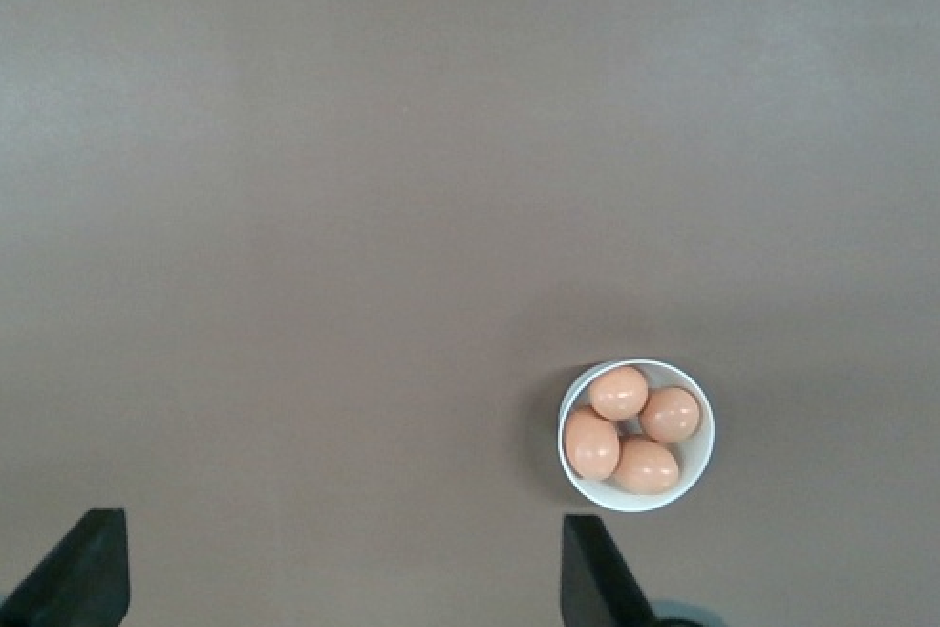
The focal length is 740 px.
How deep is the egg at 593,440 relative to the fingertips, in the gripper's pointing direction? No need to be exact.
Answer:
~0.37 m.
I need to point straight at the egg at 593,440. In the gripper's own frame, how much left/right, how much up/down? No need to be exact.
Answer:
0.16 m right and 0.12 m down.
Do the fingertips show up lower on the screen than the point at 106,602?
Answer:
No.
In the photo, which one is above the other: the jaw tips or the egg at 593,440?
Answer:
The egg at 593,440.
